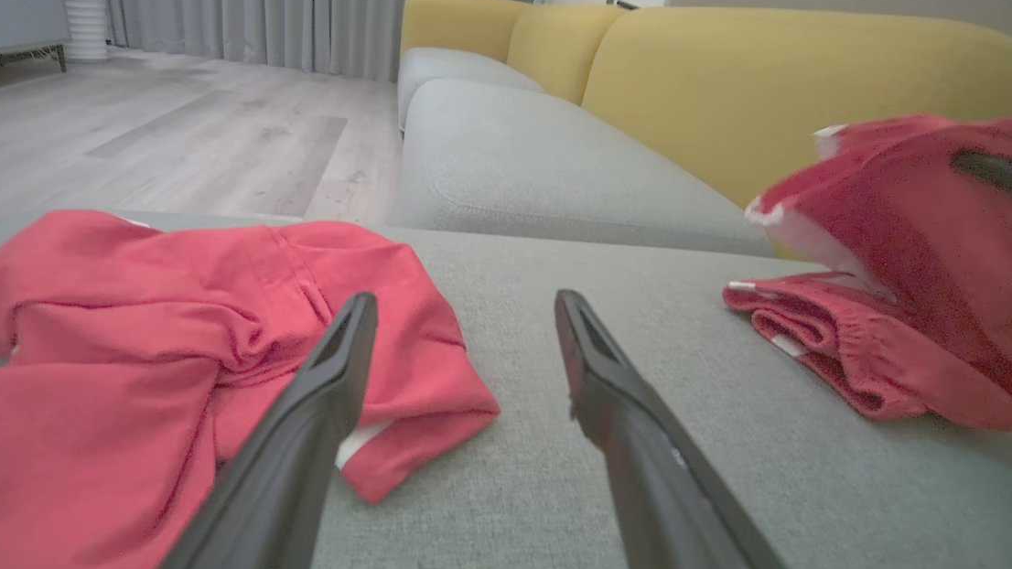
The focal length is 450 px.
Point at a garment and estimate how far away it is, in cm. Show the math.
Location: (920, 348)
Opposite edges: (886, 120), (886, 417)
Span in the image = 417 - 120 = 297 px
Physical span: about 16.8 cm
Depth = focal length * physical span / span in the image = 450 * 16.8 / 297 = 25.5 cm
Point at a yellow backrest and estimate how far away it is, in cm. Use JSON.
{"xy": [721, 83], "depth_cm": 91.6}
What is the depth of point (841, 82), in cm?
66.7
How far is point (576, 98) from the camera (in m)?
1.631
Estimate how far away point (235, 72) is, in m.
2.793
